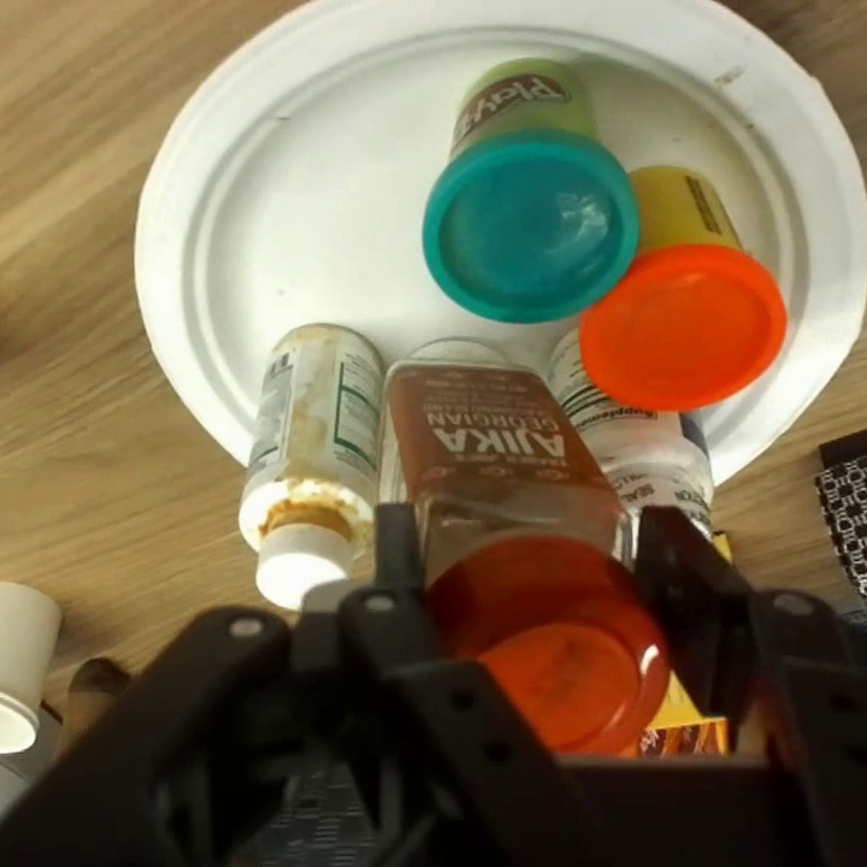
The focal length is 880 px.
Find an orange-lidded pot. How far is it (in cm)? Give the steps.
Position in the image: (685, 326)
Opposite edges: (654, 409), (724, 207)
Span in the image = √((724 - 654)² + (409 - 207)²) = 214 px
Physical span ≈ 5.7 cm
Depth = focal length × physical span / span in the image = 880 × 5.7 / 214 = 23.4 cm
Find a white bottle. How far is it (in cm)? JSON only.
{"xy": [311, 483], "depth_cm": 25.2}
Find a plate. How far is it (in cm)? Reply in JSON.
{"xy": [300, 160], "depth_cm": 25.8}
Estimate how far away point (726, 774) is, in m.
0.09
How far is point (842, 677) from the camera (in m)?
0.10
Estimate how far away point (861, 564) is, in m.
0.29
